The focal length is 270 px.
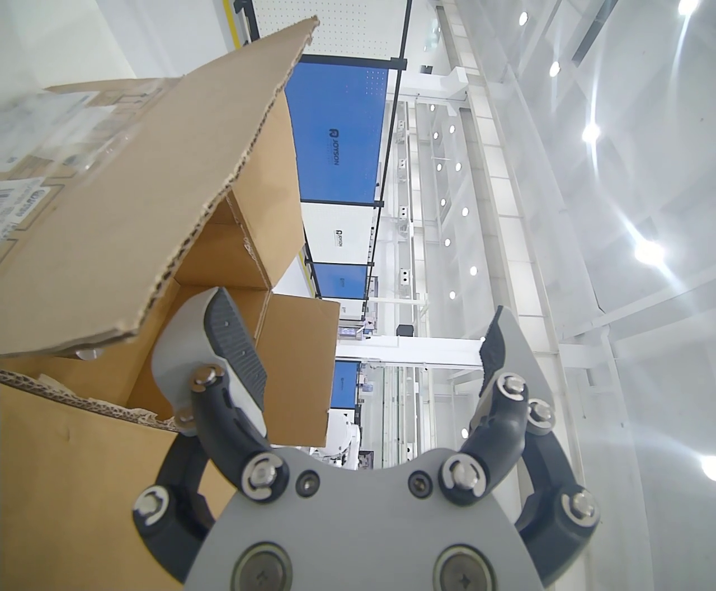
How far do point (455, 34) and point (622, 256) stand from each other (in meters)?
6.408

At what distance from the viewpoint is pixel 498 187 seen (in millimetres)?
5249

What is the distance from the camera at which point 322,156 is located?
2659 mm

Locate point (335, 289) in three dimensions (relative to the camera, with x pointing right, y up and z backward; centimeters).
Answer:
(-57.7, 12.2, -518.6)

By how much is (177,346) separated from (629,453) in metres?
5.421

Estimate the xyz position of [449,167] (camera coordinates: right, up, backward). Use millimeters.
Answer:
(2201, 3375, -6970)

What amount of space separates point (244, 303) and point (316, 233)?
3.448 meters

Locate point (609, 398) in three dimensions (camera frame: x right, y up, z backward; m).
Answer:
(3.657, -1.543, -3.788)

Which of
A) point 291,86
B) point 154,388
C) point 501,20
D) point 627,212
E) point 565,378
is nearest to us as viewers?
point 154,388

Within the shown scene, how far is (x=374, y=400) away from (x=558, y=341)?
4.553 m

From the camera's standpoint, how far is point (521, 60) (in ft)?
16.328

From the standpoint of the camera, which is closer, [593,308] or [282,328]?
[282,328]

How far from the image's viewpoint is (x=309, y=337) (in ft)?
1.403

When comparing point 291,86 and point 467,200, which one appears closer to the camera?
point 291,86

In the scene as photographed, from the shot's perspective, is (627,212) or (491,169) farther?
(491,169)

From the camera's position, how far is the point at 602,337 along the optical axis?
3957mm

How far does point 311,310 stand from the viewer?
456mm

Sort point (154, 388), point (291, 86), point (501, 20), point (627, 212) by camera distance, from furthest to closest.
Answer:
point (501, 20), point (627, 212), point (291, 86), point (154, 388)

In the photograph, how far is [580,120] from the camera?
13.273 feet

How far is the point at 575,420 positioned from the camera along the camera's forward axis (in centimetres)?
419.3

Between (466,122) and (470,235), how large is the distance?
115.27 inches

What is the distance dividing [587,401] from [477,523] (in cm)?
564.5

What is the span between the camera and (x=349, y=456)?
0.491 metres
